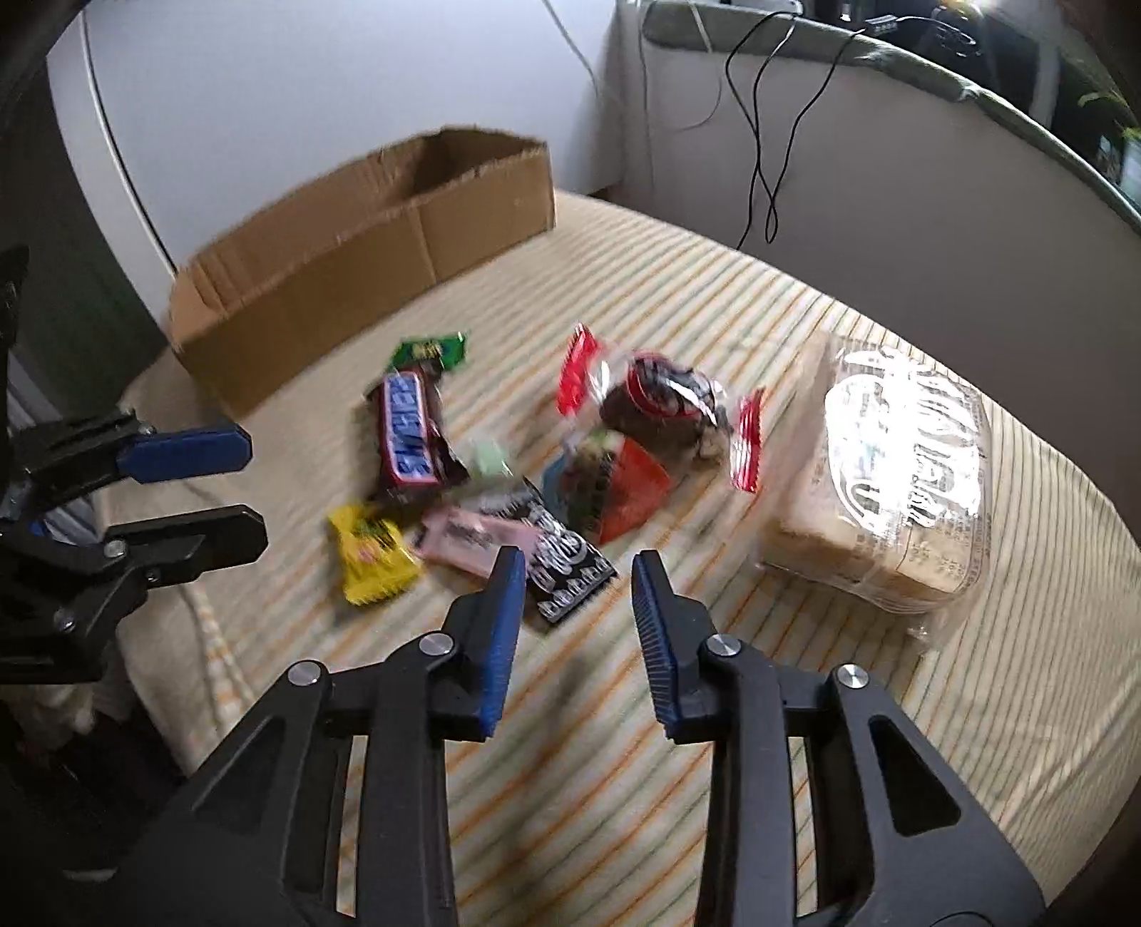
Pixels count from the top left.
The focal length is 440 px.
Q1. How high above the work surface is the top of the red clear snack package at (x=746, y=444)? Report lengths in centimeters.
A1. 1.6 centimetres

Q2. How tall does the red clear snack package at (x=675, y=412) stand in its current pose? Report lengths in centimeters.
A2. 3.1 centimetres

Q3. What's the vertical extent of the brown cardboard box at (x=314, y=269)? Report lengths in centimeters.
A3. 6.3 centimetres

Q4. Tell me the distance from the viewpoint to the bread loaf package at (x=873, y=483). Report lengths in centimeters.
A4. 12.3 centimetres

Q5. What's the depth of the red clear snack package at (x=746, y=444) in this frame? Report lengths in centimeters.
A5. 15.9 centimetres

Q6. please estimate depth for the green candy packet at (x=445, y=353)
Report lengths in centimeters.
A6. 20.9 centimetres

